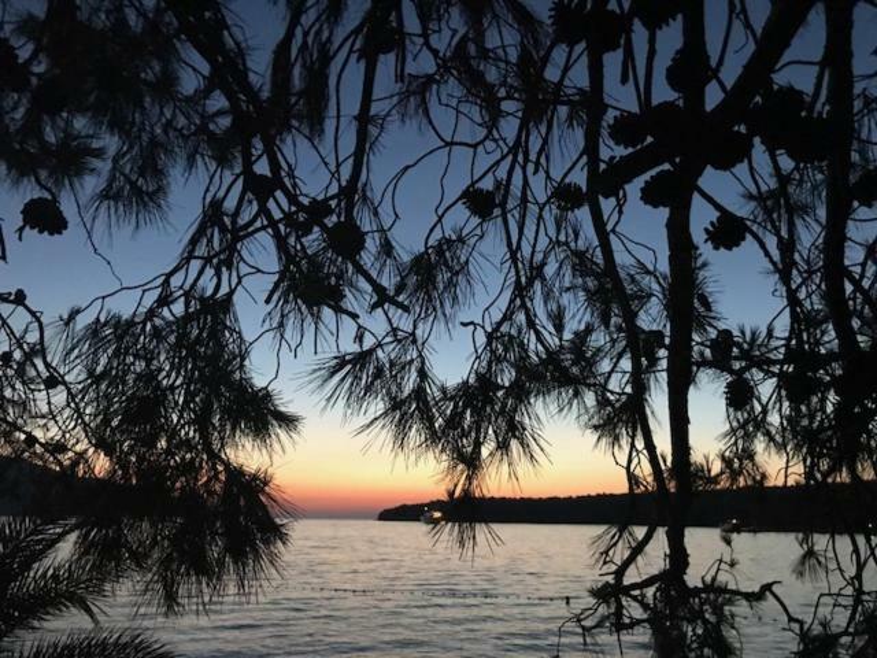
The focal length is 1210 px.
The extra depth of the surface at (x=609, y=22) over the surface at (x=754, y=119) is 0.31 metres.
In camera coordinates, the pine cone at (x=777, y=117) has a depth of 1.24 metres.
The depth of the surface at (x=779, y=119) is 1.24 metres.
